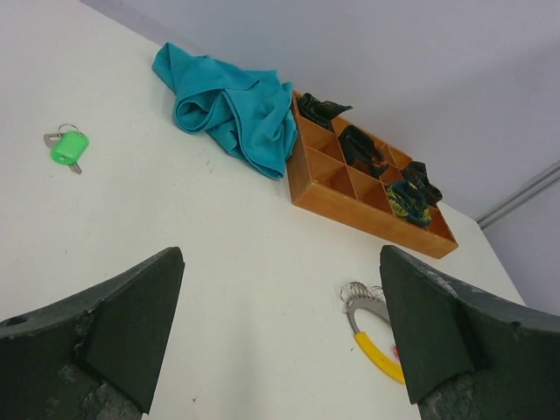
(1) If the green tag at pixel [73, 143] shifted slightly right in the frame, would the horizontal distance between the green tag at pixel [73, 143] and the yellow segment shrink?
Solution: Yes
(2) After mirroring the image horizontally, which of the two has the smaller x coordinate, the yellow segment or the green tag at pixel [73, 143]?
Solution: The yellow segment
